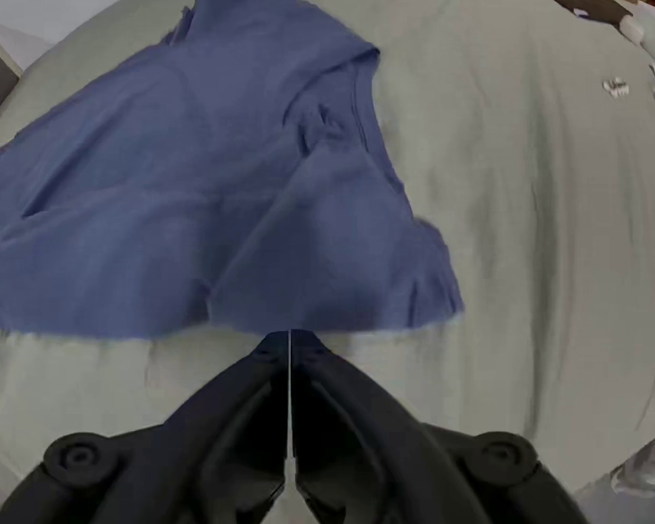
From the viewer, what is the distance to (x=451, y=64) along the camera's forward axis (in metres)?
0.209

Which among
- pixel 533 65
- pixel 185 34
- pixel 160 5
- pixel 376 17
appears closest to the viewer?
pixel 533 65

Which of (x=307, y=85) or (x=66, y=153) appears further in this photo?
(x=66, y=153)

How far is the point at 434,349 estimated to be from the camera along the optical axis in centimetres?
14.6

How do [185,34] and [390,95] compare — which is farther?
[185,34]

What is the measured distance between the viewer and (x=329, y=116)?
20.4cm

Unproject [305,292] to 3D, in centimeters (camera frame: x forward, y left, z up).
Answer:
(15.1, 1.1, -1.5)

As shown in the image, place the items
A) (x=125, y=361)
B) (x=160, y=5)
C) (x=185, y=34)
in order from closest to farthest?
(x=125, y=361), (x=185, y=34), (x=160, y=5)

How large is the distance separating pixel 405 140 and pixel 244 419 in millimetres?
186

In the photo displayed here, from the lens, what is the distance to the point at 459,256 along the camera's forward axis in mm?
160

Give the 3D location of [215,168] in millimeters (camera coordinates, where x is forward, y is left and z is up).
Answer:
(199, 81, 67)

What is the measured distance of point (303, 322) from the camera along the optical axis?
147 mm

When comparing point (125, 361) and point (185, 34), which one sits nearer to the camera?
point (125, 361)

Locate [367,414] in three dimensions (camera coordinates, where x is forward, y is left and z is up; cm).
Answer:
(6.7, -1.0, -3.7)

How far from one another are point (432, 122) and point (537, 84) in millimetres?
124

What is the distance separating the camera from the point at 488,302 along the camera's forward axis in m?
0.149

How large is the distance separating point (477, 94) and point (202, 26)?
0.368 meters

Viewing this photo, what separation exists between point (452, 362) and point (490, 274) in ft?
0.169

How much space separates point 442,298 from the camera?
0.496 feet

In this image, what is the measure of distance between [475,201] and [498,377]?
10.1 centimetres

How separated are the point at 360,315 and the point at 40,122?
59.1 centimetres

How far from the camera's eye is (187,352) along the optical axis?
161mm

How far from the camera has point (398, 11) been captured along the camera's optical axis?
9.73 inches
